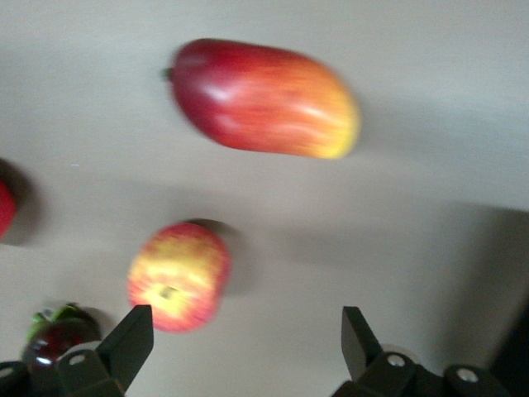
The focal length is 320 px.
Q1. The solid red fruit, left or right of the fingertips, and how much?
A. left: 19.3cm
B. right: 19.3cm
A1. A

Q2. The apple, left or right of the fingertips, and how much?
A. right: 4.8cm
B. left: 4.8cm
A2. B

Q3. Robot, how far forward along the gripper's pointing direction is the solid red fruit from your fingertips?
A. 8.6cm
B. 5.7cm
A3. A

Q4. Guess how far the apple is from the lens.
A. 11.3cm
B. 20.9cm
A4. B

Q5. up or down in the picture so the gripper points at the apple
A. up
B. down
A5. A

